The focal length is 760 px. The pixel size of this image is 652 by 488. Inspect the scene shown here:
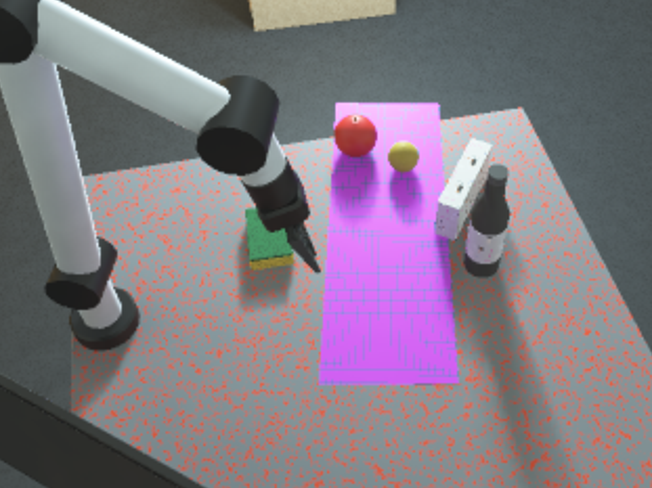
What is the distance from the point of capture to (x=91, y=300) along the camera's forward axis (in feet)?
3.629

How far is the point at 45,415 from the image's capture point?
650mm

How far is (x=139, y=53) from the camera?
771 millimetres

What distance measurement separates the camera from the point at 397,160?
1.362 meters

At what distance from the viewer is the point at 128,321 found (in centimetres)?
119.9

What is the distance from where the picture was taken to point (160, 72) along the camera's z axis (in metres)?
0.774

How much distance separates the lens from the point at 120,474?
67.3 centimetres

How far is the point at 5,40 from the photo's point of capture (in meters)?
0.739

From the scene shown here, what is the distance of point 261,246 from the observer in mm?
1275
